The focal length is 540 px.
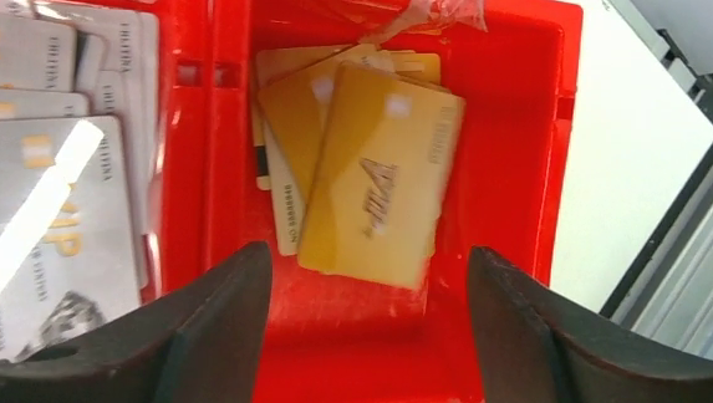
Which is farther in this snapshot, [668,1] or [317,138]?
[668,1]

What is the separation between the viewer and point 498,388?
111mm

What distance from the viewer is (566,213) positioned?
285 mm

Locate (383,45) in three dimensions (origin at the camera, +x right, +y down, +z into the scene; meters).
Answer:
(0.012, -0.067, 0.229)

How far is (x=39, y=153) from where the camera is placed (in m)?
0.195

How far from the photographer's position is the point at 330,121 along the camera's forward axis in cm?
22.4

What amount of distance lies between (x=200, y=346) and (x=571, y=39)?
0.152 m

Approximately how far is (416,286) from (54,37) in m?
0.179

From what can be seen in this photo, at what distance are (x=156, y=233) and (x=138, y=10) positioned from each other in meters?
0.095

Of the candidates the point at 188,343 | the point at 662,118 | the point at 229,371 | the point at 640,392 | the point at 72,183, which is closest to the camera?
the point at 640,392

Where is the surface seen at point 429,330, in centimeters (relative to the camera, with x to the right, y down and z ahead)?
(3.6, 6.3, 26.3)

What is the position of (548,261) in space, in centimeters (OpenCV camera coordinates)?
(6.9, 2.2, 19.2)

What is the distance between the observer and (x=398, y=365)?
9.65 inches

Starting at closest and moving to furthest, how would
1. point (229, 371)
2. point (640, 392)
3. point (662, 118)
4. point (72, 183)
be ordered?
point (640, 392) → point (229, 371) → point (72, 183) → point (662, 118)

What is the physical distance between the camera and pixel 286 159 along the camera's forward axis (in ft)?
0.739

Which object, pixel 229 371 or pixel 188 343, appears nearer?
pixel 188 343

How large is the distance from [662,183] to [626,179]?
2.7 cm

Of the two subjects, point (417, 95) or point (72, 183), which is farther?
point (417, 95)

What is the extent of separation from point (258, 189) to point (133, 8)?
0.083 metres

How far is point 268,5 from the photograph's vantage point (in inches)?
6.11

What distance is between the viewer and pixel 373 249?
24.0 centimetres

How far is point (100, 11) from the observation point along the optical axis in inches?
7.75
